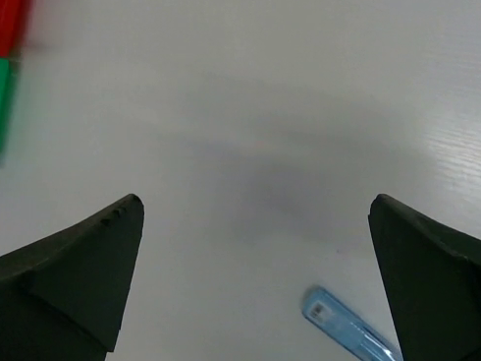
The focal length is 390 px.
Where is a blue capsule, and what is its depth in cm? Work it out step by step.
Pixel: (349, 332)
Edge pixels: (344, 347), (365, 321)
Size in the image = √((365 - 344)² + (347 - 321)²) = 33 px
Actual size ≈ 2.5 cm
Depth = focal length × actual size / size in the image = 390 × 2.5 / 33 = 29.5 cm
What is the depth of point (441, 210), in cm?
27.5
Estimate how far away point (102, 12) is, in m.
0.378
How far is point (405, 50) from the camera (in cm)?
28.4
